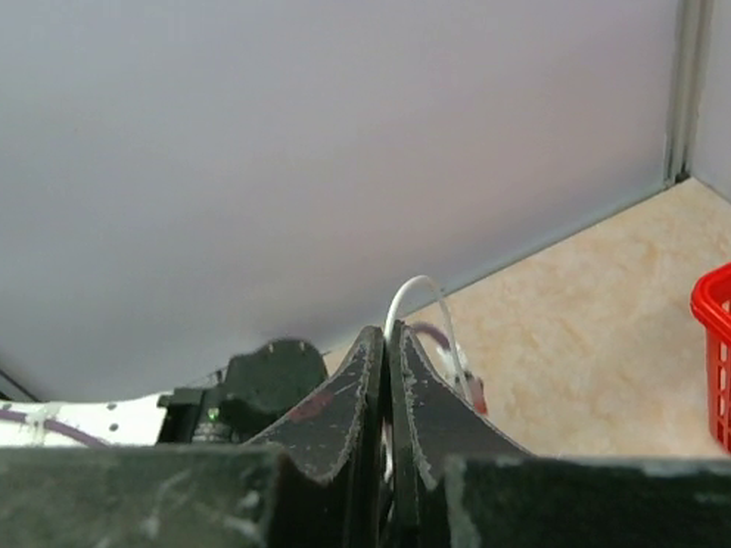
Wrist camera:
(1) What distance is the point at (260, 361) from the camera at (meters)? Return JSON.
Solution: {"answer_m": 0.390}
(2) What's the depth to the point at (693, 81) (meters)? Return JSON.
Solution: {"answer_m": 0.792}
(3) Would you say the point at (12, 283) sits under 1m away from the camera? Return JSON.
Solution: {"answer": true}
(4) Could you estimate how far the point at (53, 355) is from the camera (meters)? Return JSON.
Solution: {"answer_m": 0.768}
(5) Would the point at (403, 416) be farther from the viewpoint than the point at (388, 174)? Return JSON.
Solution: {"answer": false}
